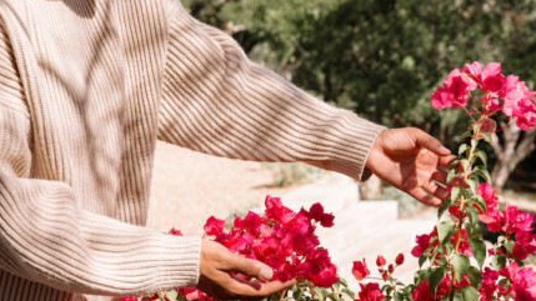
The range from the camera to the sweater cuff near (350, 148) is 1.97 m.
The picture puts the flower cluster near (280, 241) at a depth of 1.89 m.
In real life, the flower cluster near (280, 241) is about 0.23 m long.
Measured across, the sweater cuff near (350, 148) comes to 0.10 m.
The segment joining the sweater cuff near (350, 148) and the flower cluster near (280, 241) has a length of 0.21 m.
